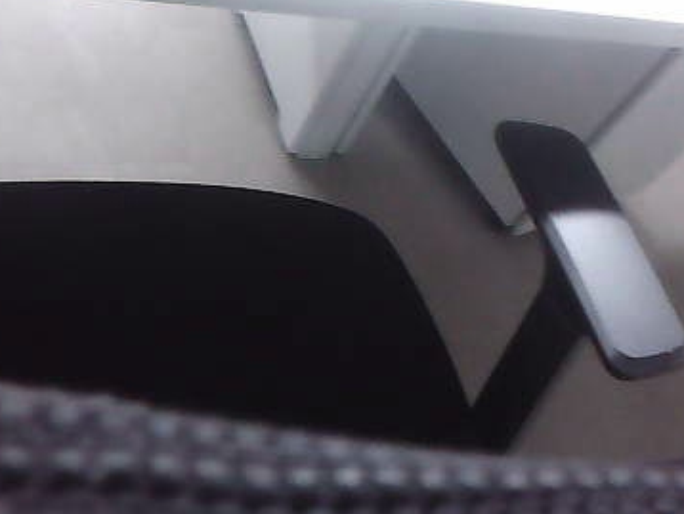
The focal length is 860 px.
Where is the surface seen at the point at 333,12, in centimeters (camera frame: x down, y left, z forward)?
(-14.7, 0.5, 52.1)

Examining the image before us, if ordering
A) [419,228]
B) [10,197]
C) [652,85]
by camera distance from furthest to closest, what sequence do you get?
[419,228] > [652,85] > [10,197]

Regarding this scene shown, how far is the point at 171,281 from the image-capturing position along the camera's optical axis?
2.271ft

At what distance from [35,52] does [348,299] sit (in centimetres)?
94.2

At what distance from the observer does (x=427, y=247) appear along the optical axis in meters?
1.525

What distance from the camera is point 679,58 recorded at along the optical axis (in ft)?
4.162

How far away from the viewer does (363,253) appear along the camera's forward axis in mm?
796

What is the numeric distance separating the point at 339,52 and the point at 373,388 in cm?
78.4

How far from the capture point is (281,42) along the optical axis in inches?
60.65

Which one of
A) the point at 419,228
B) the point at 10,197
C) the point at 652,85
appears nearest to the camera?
the point at 10,197

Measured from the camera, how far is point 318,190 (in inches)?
59.48

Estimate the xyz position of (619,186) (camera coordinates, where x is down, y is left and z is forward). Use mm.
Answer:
(-125, -489, 1540)

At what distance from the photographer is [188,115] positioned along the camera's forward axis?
150.1 centimetres

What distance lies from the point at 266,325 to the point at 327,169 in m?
0.872

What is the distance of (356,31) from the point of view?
4.368 ft

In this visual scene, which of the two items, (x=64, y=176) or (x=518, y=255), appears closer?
(x=64, y=176)

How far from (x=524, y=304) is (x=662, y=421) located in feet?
0.975

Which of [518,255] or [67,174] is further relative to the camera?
[518,255]

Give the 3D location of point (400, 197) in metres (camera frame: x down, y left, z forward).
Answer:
(-0.108, -0.106, 1.574)

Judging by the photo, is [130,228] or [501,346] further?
[501,346]

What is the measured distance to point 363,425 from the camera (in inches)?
27.21

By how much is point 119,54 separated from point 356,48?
1.459 feet

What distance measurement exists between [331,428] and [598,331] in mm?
215
